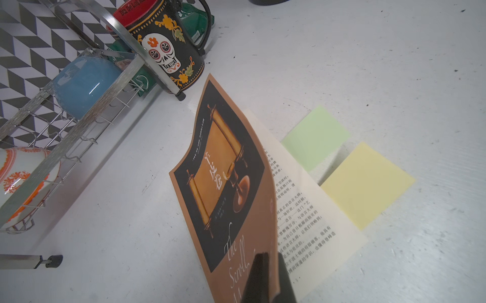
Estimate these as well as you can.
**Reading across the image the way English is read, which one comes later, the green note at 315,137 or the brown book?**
the green note

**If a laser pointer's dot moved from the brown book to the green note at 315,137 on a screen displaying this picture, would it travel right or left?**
right

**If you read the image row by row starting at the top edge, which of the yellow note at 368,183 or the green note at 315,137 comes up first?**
the green note

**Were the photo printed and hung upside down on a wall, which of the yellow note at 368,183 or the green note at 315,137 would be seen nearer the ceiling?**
the yellow note

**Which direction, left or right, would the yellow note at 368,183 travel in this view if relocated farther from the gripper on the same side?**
right

